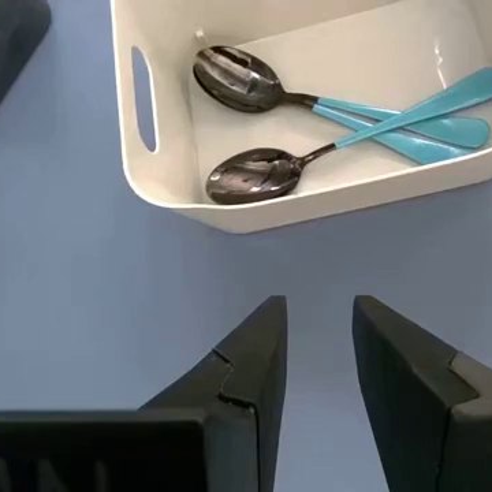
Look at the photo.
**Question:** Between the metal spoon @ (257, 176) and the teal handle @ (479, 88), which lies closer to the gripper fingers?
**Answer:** metal spoon

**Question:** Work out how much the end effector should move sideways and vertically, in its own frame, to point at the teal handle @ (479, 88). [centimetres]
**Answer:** 9.4 right, 5.1 up

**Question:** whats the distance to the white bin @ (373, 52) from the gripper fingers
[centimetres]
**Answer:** 21.3

